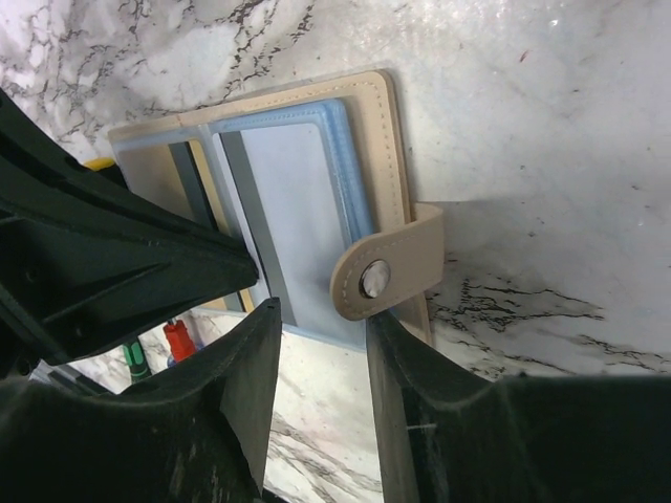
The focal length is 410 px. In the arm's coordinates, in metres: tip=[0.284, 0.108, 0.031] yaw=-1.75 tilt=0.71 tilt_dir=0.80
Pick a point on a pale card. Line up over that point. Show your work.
Pale card: pixel (304, 199)
Where the gripper would land: (337, 296)
Gap right in the image ≈ -0.012 m
Gap up in the image ≈ 0.037 m
Image right, in the arm's axes = (cos(yaw), sin(yaw)) = (cos(-1.75), sin(-1.75)) = (-0.178, -0.984)
Image up, in the arm's axes = (-sin(yaw), cos(yaw)) = (0.984, -0.178)
Move = gap right × image right + gap up × image up = -0.012 × (-0.178, -0.984) + 0.037 × (0.984, -0.178) = (0.039, 0.005) m
New position = tip + move = (0.284, 0.108) + (0.039, 0.005) = (0.323, 0.113) m
Length of the move = √(0.039² + 0.005²) = 0.039 m
Lined up before the move (within 0.02 m)? 0.039 ≥ 0.02, so no
